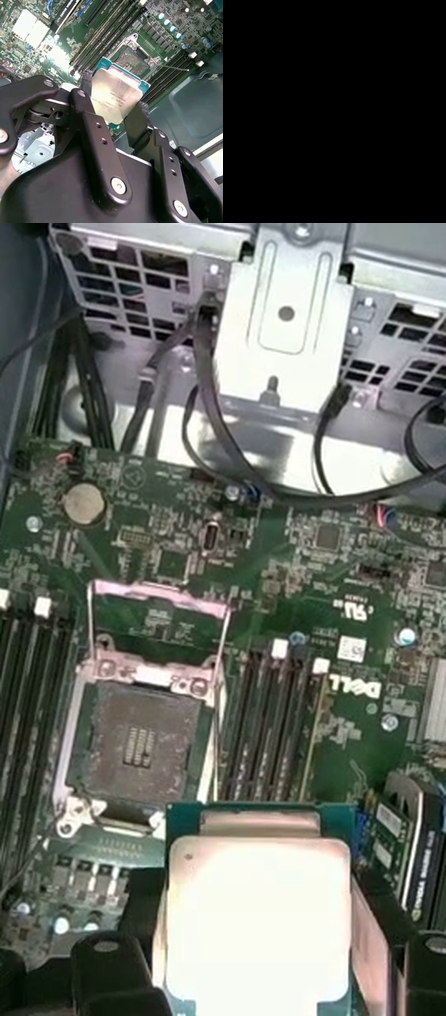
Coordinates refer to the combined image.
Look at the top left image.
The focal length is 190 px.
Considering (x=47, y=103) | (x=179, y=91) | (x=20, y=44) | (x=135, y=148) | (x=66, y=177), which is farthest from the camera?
(x=179, y=91)

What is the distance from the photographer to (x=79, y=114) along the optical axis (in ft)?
0.296

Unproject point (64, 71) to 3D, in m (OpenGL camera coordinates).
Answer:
(-0.082, 0.070, -0.317)

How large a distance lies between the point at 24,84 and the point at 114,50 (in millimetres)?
233

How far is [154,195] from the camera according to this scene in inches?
3.04

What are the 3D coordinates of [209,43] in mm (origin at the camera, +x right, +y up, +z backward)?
(153, 107, -298)

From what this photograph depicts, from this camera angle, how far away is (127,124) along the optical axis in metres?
0.153

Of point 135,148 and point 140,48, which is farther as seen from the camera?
point 140,48

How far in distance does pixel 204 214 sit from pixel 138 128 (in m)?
0.064

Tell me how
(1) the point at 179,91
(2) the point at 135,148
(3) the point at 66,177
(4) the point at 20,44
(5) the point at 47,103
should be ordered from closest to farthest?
1. (3) the point at 66,177
2. (5) the point at 47,103
3. (2) the point at 135,148
4. (4) the point at 20,44
5. (1) the point at 179,91

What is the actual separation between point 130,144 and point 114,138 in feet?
0.852

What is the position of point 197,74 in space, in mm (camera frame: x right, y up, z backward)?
(147, 63, -324)

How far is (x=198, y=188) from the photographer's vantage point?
0.098m

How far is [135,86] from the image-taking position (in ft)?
0.478

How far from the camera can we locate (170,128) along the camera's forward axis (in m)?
0.292

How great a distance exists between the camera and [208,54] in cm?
31.2

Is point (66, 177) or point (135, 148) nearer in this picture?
point (66, 177)

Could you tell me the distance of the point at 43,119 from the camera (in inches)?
3.94

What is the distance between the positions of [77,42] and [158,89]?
16.3 cm

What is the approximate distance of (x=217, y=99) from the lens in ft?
0.849

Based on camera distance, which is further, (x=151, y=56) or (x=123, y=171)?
(x=151, y=56)

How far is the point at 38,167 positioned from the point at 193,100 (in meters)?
0.278
